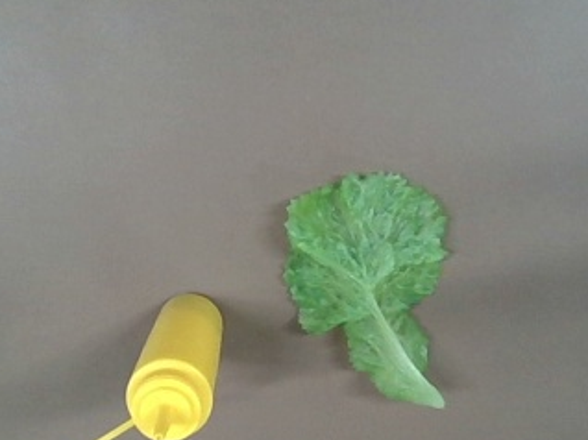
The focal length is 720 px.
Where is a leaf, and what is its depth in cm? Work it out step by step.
Location: (367, 233)
Opposite edges: (363, 372), (368, 174)
Span in pixels = √((368 - 363)² + (372 - 174)²) = 198 px
Physical span ≈ 13.9 cm
Depth = focal length × physical span / span in pixels = 720 × 13.9 / 198 = 50.5 cm
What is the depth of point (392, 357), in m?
0.492
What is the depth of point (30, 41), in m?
0.485
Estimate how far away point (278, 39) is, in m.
0.478
